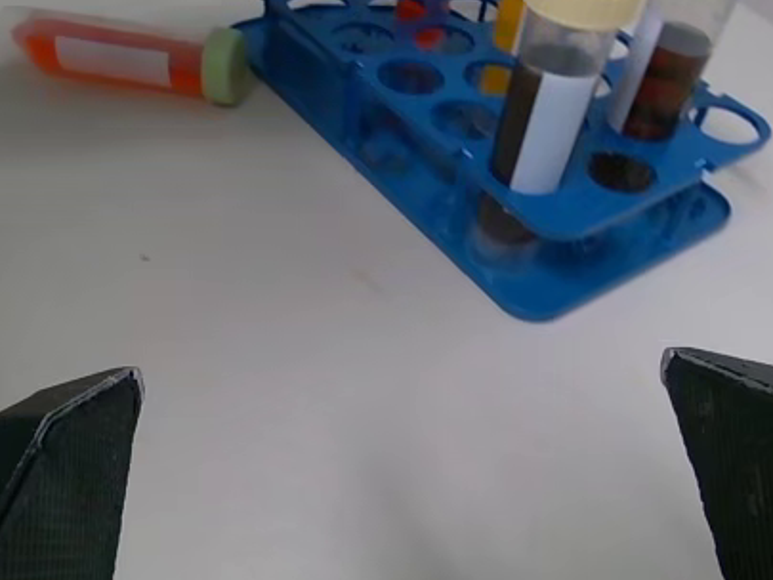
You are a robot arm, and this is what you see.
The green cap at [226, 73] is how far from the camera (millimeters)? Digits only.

349

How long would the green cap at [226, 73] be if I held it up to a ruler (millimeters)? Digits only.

34

